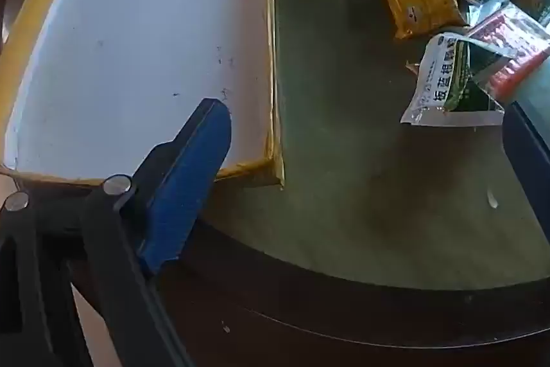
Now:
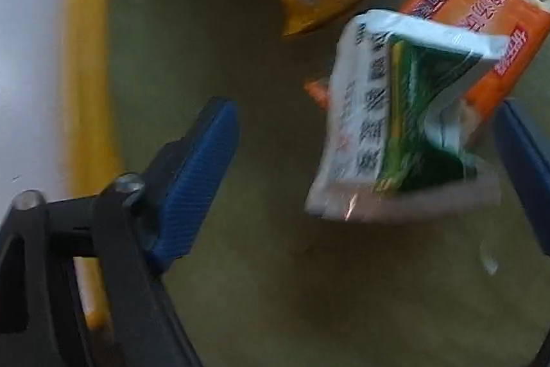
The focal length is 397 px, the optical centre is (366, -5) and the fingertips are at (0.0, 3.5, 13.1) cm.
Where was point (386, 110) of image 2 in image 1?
[452, 73]
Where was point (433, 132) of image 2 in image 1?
[476, 83]
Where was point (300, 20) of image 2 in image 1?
[405, 31]
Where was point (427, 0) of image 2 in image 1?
[476, 33]
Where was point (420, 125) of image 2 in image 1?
[469, 78]
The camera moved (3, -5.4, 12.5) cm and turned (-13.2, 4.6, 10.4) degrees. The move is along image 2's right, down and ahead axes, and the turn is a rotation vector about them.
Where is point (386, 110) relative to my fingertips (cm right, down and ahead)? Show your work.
Match in image 1: (452, 73)
Lens distortion: small
With the camera's turn undone = (452, 73) rotated by (13.2, -4.6, -10.4) degrees = (422, -33)
Disparity in y = -33 - 110 = -143 px
Pixels from centre = -33 - (-5) = -28 px
Depth = (focal length * move down - pixels from centre * move ahead) / disparity = (397 * (-5.4) - (-28) * 12.5) / (-143) = (-2143.8 - (-350)) / (-143) = -1793.8 / (-143) = 12.5 cm
Right of the camera = (x - centre x) * depth / focal length = (386 - 366) * 12.5 / 397 = 0.6 cm
Down from the camera = (y - centre y) * depth / focal length = (110 - (-5)) * 12.5 / 397 = 3.6 cm
From the fingertips = (right, down, depth) - fingertips = (0.6, 3.6, 12.5) - (0.0, 3.5, 13.1) = (0.6, 0.1, -0.6) cm
Is that point where the fingertips would close? yes
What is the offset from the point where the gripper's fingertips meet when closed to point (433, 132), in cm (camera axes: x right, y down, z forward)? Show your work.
Match in image 1: (476, 83)
Lens distortion: small
With the camera's turn undone = (476, 83) rotated by (13.2, -4.6, -10.4) degrees = (446, -28)
Disparity in y = -28 - 132 = -160 px
Pixels from centre = -28 - (-5) = -23 px
Depth = (focal length * move down - pixels from centre * move ahead) / disparity = (397 * (-5.4) - (-23) * 12.5) / (-160) = (-2143.8 - (-287.5)) / (-160) = -1856.3 / (-160) = 11.6 cm
Right of the camera: about 2.1 cm
Down from the camera: about 4.2 cm
From the fingertips = (right, down, depth) - fingertips = (2.1, 4.2, 11.6) - (0.0, 3.5, 13.1) = (2.1, 0.7, -1.5) cm
Is that point where the fingertips would close? maybe
